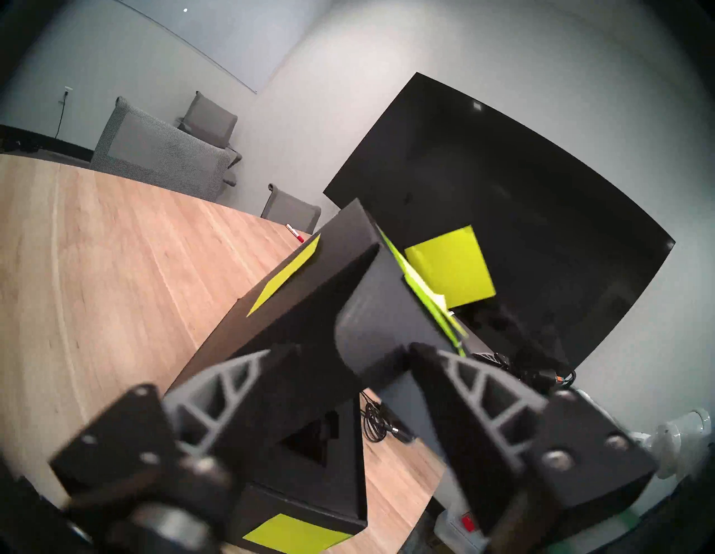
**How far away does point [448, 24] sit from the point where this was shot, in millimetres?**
1548 millimetres

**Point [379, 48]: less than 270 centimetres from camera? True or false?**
True

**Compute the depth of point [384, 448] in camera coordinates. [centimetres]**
54.8 centimetres

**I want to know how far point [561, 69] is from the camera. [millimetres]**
1217 millimetres

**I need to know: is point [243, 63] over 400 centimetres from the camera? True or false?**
False

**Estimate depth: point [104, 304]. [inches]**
14.3 inches

